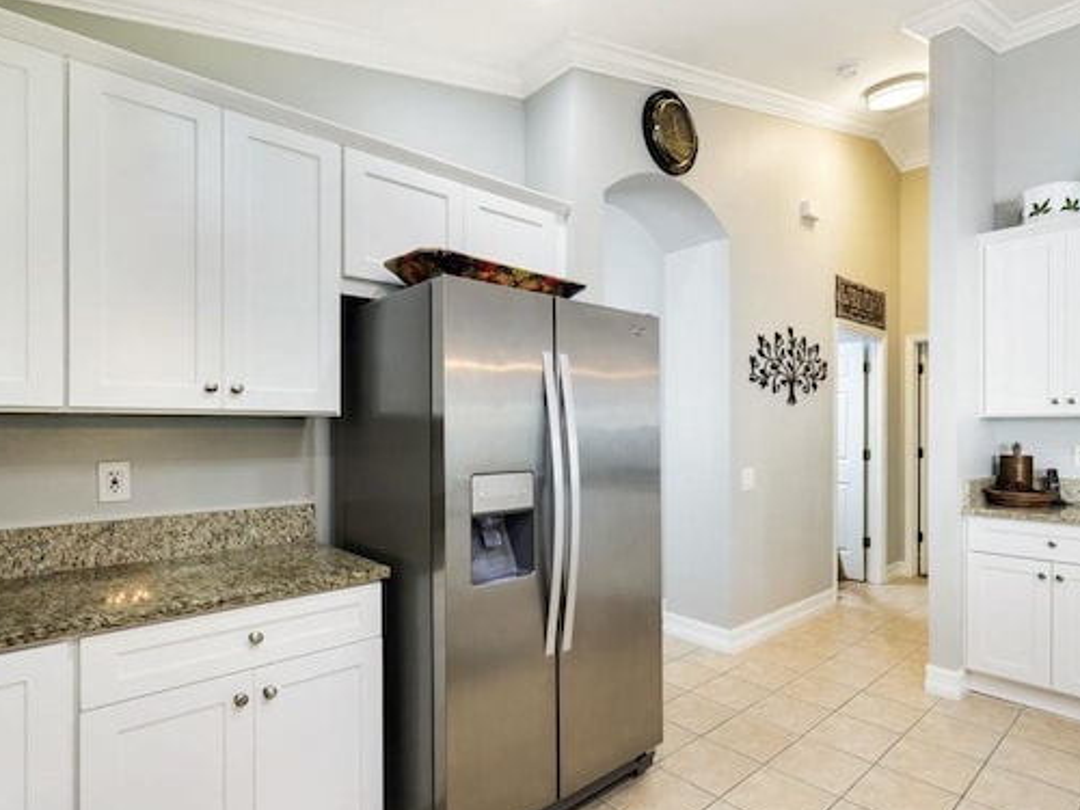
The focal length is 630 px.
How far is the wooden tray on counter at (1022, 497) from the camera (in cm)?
298.8
